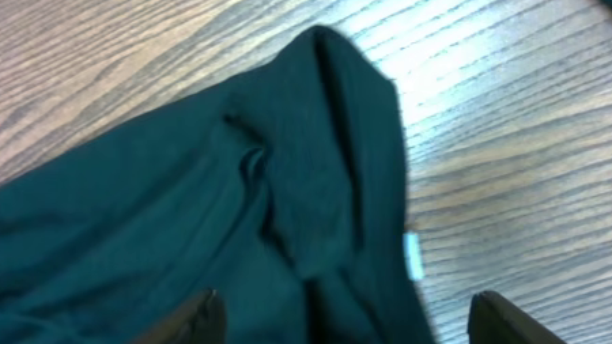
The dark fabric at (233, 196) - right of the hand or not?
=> No.
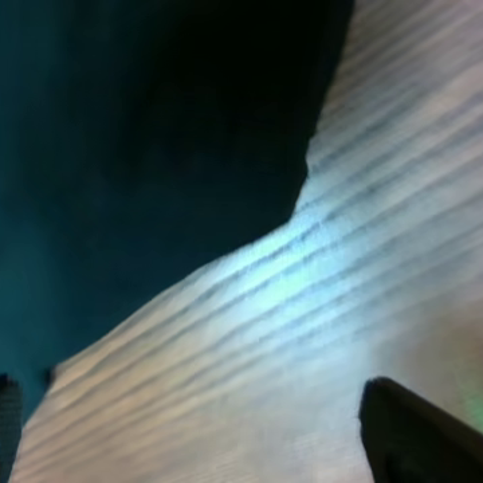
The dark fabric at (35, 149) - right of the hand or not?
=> No.
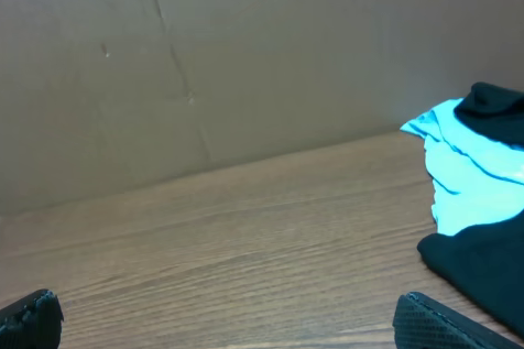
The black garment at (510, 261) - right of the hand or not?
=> Yes.
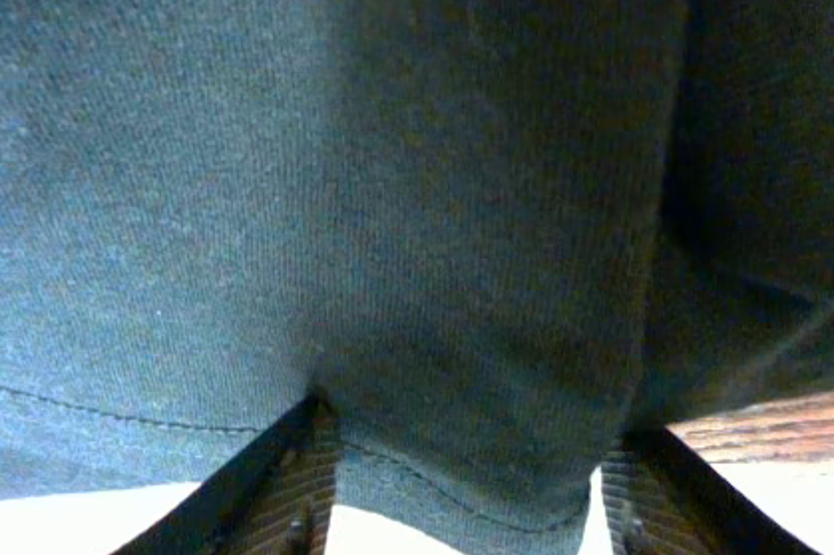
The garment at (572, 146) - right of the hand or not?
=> Yes.
